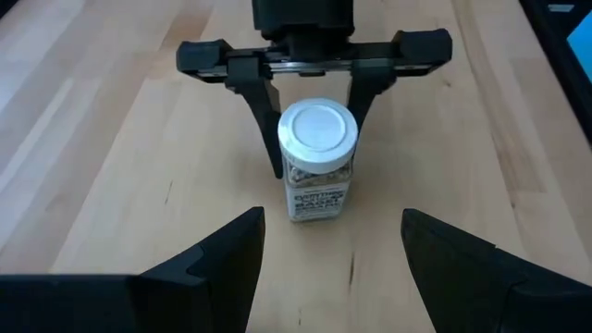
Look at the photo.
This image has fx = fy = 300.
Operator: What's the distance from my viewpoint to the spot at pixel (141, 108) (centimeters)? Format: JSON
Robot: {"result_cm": 32.4}
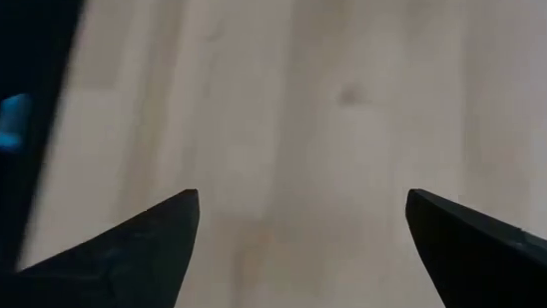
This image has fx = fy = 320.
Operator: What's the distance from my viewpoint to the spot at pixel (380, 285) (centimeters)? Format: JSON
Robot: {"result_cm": 23.0}
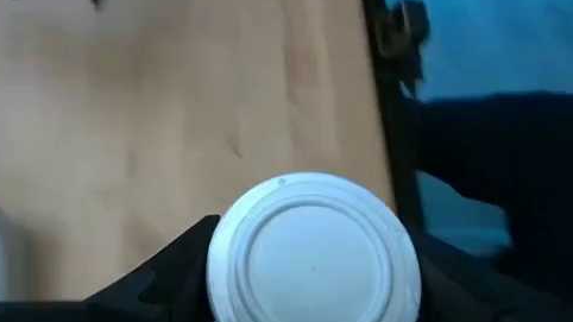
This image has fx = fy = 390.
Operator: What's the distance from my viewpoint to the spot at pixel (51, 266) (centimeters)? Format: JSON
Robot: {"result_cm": 26.9}
